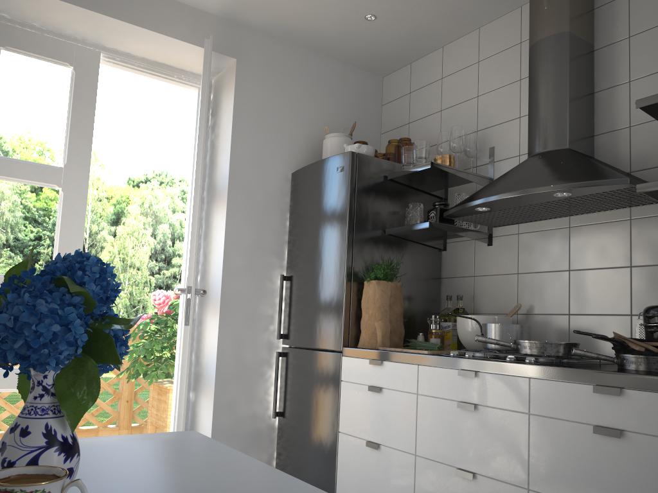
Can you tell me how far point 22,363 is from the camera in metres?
0.76

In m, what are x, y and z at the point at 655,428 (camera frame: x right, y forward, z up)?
(0.87, 1.52, -0.43)

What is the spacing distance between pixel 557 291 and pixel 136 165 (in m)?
10.8

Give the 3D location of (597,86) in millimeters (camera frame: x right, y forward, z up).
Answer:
(1163, 2467, 791)

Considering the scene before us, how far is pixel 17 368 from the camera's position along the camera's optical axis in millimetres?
2728

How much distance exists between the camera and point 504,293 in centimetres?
276

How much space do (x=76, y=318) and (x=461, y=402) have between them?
160 centimetres

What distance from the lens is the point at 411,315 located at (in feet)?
9.76

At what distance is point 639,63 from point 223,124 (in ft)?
6.70

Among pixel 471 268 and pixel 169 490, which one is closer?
pixel 169 490

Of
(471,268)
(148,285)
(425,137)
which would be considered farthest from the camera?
(148,285)

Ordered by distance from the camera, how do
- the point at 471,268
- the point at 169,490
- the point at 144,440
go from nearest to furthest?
the point at 169,490 → the point at 144,440 → the point at 471,268

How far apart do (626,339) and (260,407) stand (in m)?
1.88

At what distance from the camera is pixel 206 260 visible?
320 centimetres

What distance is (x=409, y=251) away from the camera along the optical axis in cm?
299

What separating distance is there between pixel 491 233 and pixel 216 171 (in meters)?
1.53

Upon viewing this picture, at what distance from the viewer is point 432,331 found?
8.96ft

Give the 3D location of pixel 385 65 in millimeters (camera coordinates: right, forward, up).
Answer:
(356, 3566, 1272)

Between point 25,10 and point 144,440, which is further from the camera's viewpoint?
point 25,10

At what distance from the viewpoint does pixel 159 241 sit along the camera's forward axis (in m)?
11.9

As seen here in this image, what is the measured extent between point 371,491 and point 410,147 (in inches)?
64.6

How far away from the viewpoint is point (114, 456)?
108 centimetres
